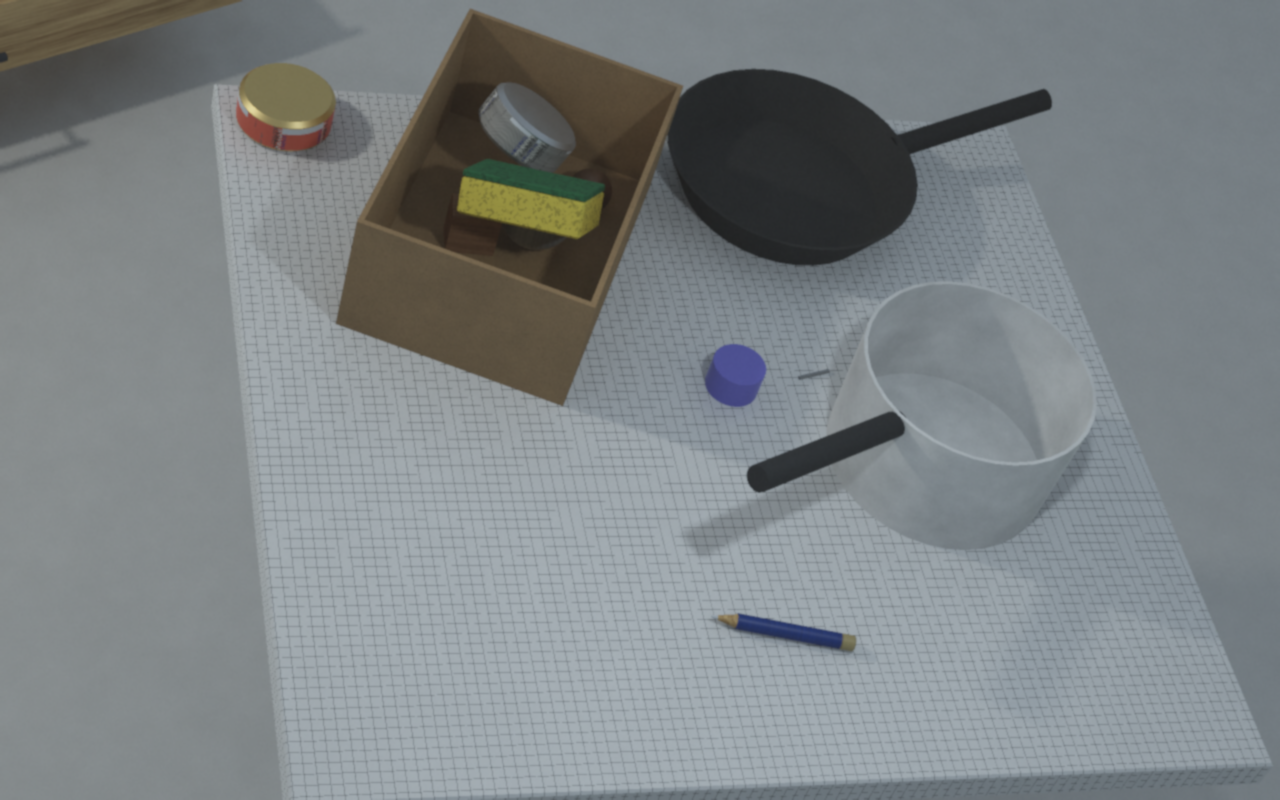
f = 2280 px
The depth of the cylinder at column 735, row 375 is 6.3 ft.
Weighing the marker at column 789, row 631 against the spot at pixel column 389, row 76 for camera distance, the nearer is the marker at column 789, row 631.
The estimated distance from the spot at pixel column 282, row 119 to the spot at pixel column 448, row 286 is 0.9 ft.
Seen from the camera, the sponge at column 530, row 198 lies at a depth of 6.2 ft.
The distance from the camera to the can at column 285, row 107 comes out to 6.5 ft.
The spot at pixel column 282, row 119 lies at roughly 6.5 ft from the camera.
